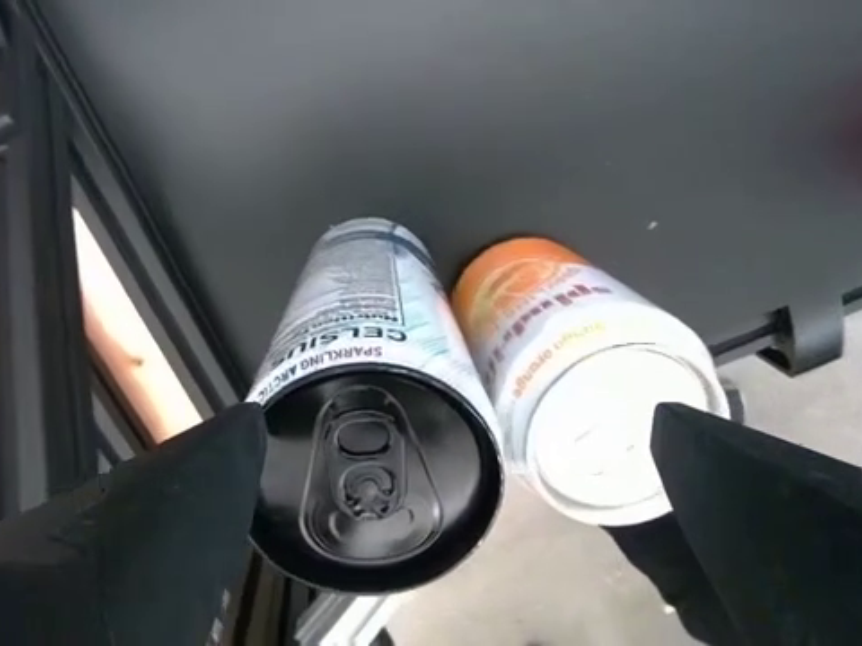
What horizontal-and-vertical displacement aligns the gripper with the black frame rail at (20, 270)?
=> 121 millimeters left, 14 millimeters up.
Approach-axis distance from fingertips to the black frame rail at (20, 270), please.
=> Around 66 millimeters.
